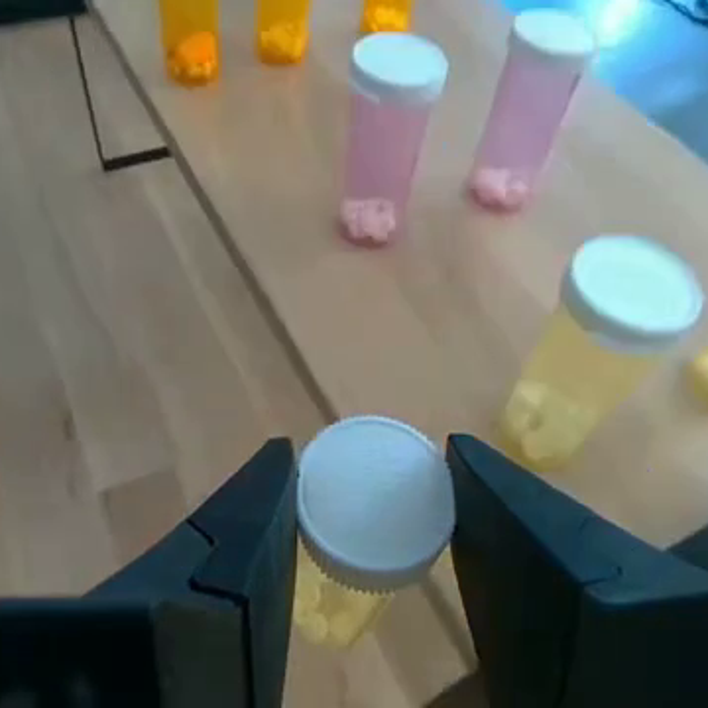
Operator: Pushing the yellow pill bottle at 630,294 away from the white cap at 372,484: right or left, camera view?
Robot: Right
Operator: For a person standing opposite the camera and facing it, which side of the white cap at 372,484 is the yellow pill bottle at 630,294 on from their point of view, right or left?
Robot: Left
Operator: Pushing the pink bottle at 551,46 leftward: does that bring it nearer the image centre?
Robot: Yes
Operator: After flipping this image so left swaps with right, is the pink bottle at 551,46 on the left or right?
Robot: Left
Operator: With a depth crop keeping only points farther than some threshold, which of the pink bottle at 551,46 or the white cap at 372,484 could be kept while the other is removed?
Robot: The pink bottle
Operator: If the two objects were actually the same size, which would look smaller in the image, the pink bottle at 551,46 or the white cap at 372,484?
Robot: The pink bottle
